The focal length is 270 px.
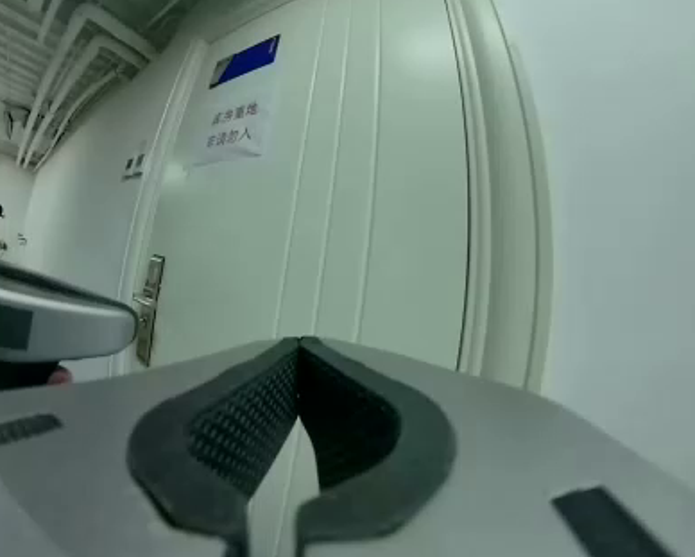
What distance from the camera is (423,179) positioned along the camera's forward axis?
0.410m

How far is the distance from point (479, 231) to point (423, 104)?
0.796 ft

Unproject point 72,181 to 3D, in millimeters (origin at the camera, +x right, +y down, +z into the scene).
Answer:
(-2080, -611, 1337)

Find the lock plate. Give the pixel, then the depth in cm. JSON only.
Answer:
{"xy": [153, 296], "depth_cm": 67.3}

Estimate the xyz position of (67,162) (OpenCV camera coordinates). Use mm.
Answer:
(-2660, -948, 1588)

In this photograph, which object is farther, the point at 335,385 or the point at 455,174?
the point at 455,174

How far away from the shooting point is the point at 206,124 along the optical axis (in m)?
0.653

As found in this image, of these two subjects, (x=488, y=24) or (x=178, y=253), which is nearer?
(x=488, y=24)

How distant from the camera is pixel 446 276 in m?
0.394

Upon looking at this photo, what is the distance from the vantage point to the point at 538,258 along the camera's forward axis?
324mm

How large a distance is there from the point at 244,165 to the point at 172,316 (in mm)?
440

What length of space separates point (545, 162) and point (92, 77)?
2794 millimetres

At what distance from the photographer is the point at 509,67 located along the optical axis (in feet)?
1.068

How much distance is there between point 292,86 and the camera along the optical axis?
1.725ft

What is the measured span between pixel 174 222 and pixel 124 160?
674mm

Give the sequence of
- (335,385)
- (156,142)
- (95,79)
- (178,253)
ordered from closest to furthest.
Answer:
(335,385)
(178,253)
(156,142)
(95,79)

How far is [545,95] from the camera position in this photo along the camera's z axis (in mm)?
304

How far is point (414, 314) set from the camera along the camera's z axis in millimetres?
410
